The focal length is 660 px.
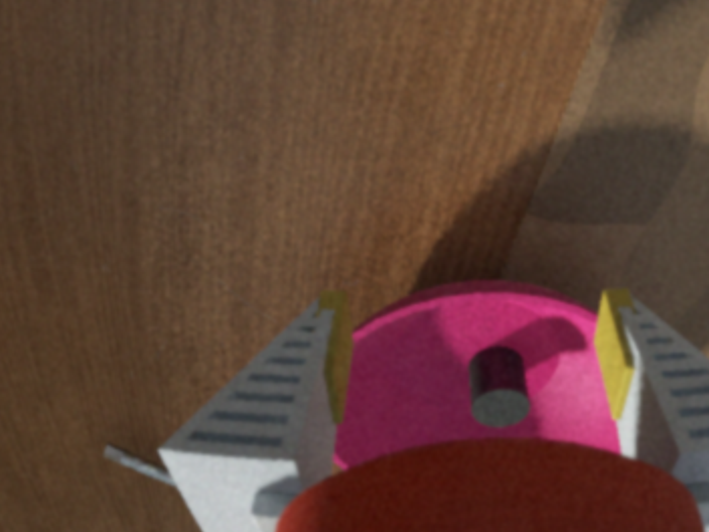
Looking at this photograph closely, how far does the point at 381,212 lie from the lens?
0.757ft

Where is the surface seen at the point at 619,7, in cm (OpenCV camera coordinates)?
(7.8, -7.7, 17.4)

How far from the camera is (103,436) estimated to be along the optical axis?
0.337m

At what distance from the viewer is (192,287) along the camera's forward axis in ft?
0.859

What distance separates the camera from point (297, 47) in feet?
0.645

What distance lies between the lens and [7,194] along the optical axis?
0.804 feet

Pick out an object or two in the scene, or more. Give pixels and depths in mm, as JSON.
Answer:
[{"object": "bowl", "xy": [436, 359], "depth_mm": 264}, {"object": "cap", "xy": [498, 387], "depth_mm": 239}]

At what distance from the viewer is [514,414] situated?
24.6 centimetres

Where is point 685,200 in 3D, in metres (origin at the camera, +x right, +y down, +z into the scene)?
(0.118, -0.022, 0.212)

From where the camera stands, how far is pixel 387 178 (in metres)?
0.222

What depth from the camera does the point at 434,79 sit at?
19.8 cm
